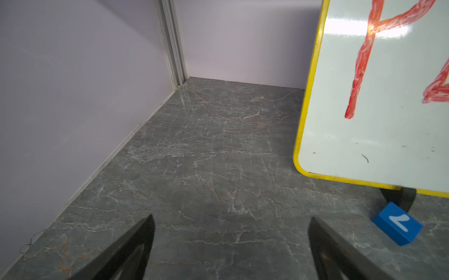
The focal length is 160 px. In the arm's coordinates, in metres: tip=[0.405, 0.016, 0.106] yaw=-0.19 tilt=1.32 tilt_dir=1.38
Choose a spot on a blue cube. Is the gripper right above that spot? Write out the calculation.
Blue cube: at (393, 221)
Where the gripper would land: (226, 265)
Error right in the image ≈ 0.171 m
Error up in the image ≈ 0.028 m
Image right, in the arm's axes = (cos(yaw), sin(yaw)) = (cos(-0.19), sin(-0.19)) = (0.982, -0.189)
Image up, in the arm's axes = (-sin(yaw), cos(yaw)) = (0.189, 0.982)
Move = error right × image right + error up × image up = 0.171 × (0.982, -0.189) + 0.028 × (0.189, 0.982) = (0.173, -0.005) m
Goal = tip + move = (0.405, 0.016) + (0.173, -0.005) = (0.578, 0.011) m
Length of the move = √(0.173² + (-0.005)²) = 0.173 m
Lined up (within 0.02 m)? 0.173 ≥ 0.02, so no
